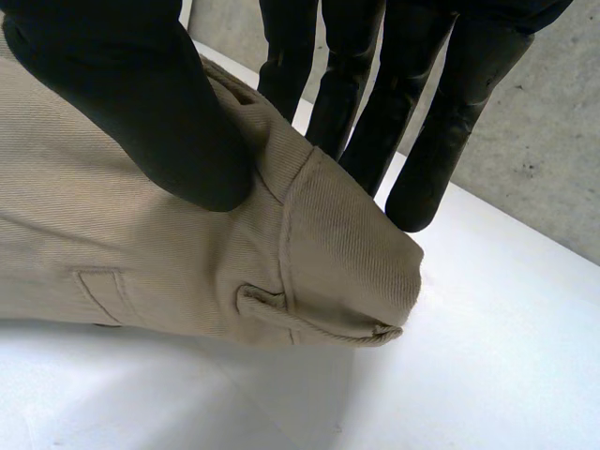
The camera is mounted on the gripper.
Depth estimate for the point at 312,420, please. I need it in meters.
0.177 meters
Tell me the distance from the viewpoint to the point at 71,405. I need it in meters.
0.146 meters
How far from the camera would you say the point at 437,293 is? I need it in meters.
0.304 meters
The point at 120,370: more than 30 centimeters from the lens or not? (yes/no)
No
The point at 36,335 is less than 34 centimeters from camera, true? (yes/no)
Yes
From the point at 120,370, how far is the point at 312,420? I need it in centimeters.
9.2 centimeters
